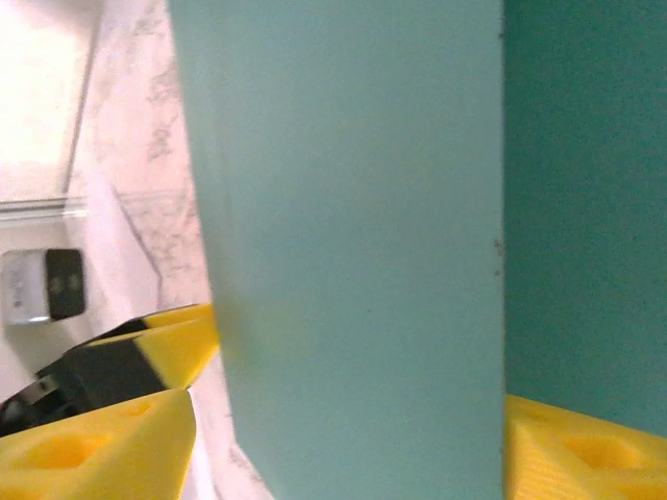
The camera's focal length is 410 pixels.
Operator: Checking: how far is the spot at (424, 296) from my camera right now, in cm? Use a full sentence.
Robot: The estimated depth of the spot at (424, 296) from the camera is 9.6 centimeters.
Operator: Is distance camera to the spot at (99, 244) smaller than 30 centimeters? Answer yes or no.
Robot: no
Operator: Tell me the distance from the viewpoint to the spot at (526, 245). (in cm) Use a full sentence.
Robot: Looking through the camera, the spot at (526, 245) is about 13.3 centimeters away.
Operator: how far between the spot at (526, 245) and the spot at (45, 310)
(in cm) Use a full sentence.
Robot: The direct distance between the spot at (526, 245) and the spot at (45, 310) works out to 24.4 centimeters.
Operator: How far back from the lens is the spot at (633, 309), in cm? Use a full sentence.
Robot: In this image, the depth of the spot at (633, 309) is roughly 10.4 centimeters.
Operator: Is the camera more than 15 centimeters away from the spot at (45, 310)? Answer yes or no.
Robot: yes
